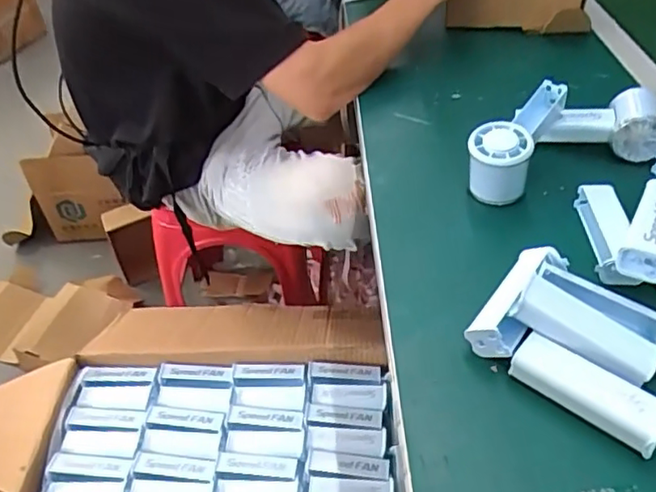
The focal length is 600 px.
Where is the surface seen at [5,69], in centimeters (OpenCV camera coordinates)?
(-129.0, -70.7, 244.7)

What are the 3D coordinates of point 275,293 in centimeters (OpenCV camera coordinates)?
(-12.9, 11.7, 148.4)

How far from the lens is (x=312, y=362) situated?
862mm

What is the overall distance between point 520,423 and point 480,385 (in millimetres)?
40

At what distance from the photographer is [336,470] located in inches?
29.41

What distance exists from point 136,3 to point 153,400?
20.09 inches

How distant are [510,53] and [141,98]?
1.668ft

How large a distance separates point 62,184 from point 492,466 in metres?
1.417

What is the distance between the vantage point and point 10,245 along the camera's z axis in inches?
67.32

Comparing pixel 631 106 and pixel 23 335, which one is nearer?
pixel 631 106

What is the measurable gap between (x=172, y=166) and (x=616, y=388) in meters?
0.731

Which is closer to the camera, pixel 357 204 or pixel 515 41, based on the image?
pixel 357 204

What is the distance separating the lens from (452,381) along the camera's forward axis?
442mm

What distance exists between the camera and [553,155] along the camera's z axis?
0.626 m

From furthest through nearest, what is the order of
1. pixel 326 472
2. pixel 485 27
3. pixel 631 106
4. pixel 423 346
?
pixel 485 27 → pixel 326 472 → pixel 631 106 → pixel 423 346

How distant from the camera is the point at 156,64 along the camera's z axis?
0.787 metres

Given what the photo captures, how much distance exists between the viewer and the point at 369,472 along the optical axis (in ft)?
2.420

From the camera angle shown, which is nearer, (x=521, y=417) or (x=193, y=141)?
(x=521, y=417)

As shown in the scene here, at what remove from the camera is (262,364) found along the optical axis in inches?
34.29

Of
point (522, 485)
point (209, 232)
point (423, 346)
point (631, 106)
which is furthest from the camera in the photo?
point (209, 232)

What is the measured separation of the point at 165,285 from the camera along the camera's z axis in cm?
122.0

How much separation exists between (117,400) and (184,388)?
9.2 cm

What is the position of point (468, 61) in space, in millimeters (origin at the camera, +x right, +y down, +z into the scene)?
(190, -250, 805)
